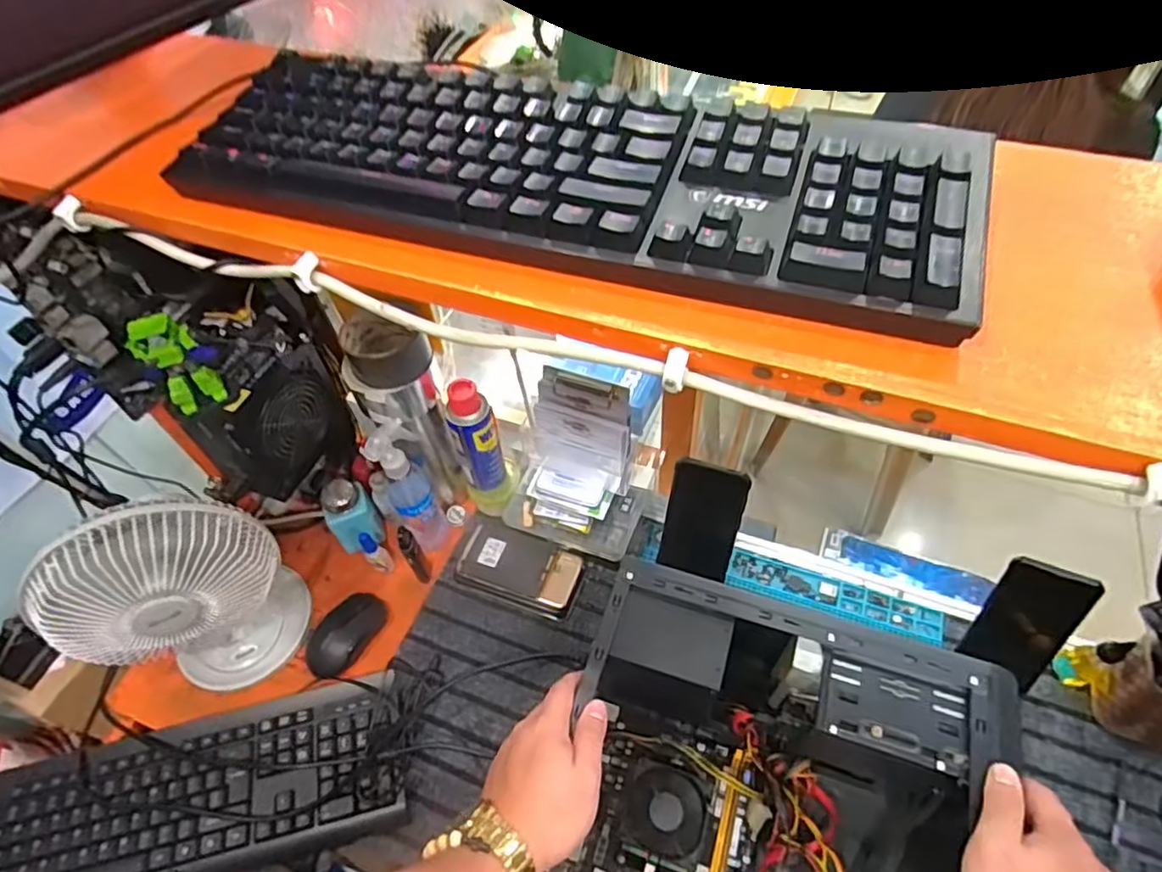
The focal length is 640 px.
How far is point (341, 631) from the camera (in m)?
0.711
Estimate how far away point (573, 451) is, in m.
0.659
